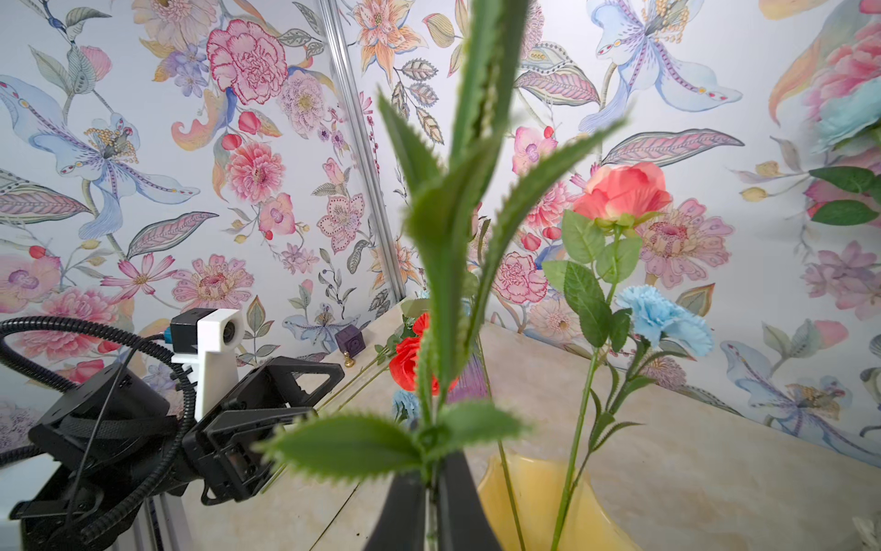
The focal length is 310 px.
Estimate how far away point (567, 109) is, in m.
0.52
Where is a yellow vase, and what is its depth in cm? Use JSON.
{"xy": [592, 532], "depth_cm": 26.5}
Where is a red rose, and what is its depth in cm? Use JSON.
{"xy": [408, 352], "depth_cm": 34.1}
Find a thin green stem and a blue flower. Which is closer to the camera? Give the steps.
Thin green stem: at (567, 494), depth ≈ 28.7 cm
Blue flower: at (659, 316), depth ≈ 24.8 cm
Comparison: 24.8 < 28.7
Answer: blue flower
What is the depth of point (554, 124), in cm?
54.2
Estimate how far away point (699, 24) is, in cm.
38.6
